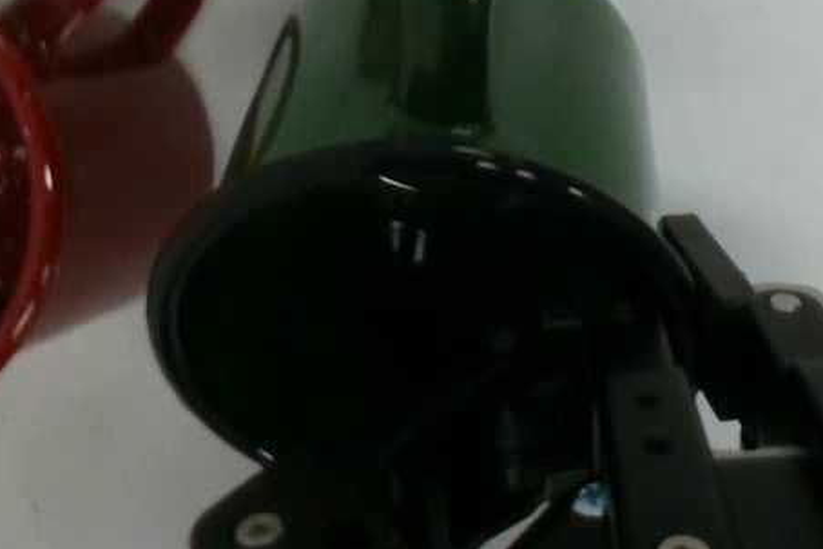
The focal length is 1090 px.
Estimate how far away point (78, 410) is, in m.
0.299
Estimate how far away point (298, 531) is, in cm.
10.9
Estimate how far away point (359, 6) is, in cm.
18.2
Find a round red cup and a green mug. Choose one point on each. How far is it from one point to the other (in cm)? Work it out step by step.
Round red cup: at (19, 49), depth ~ 20.9 cm
Green mug: at (441, 160), depth ~ 14.7 cm
Offset in the image plane ~ 8.5 cm
Depth offset = 20.9 - 14.7 = 6.2 cm
Distance = sqrt(offset in the image plane**2 + depth offset**2) = sqrt(8.5**2 + 6.2**2) = 10.5 cm
